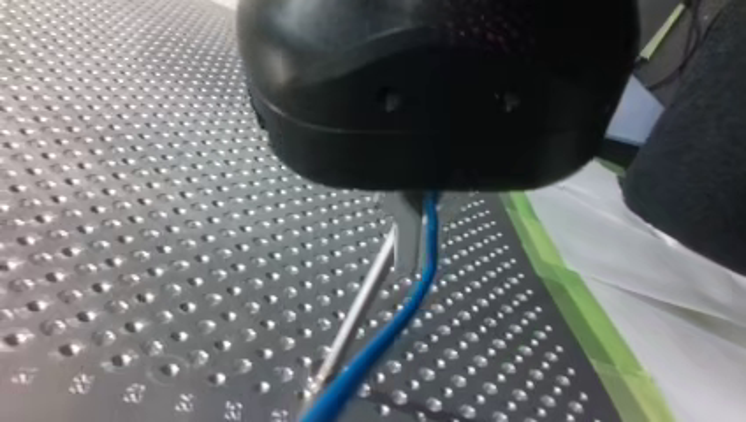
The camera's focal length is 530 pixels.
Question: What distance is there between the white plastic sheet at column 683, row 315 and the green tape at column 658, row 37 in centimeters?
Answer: 93 cm

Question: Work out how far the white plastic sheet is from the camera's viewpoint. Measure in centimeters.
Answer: 51 cm

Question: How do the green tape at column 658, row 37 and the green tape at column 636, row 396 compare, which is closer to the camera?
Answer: The green tape at column 636, row 396

